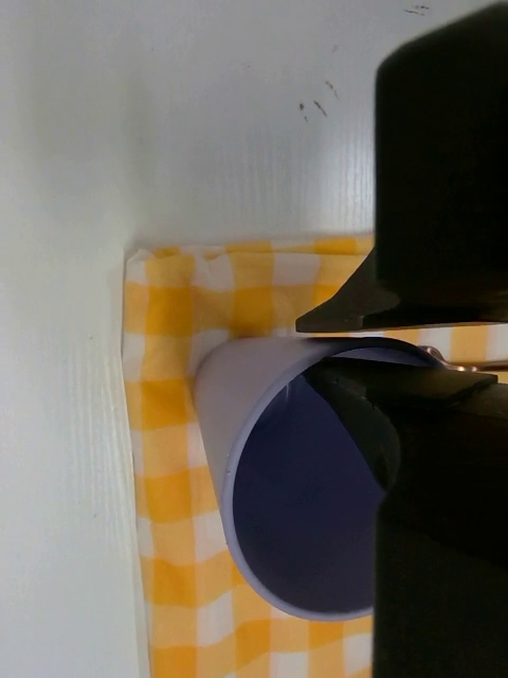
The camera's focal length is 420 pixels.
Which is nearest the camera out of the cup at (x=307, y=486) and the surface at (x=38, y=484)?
The cup at (x=307, y=486), by the look of it.

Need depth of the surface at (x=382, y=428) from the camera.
Its depth is about 7.3 cm.

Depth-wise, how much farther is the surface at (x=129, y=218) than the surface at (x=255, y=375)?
Around 8.3 cm, I think.

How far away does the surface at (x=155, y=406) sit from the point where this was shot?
Depth: 22.0 cm.

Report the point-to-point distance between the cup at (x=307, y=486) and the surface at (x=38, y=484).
They're about 14.7 cm apart.

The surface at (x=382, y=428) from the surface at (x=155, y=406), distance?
roughly 16.6 cm

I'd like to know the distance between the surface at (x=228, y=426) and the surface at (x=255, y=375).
It's about 1.9 cm.

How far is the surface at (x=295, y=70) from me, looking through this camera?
Around 23.3 cm.

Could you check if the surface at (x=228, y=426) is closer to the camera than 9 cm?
No.

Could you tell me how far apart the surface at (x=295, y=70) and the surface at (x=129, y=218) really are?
Looks like 12.6 cm.

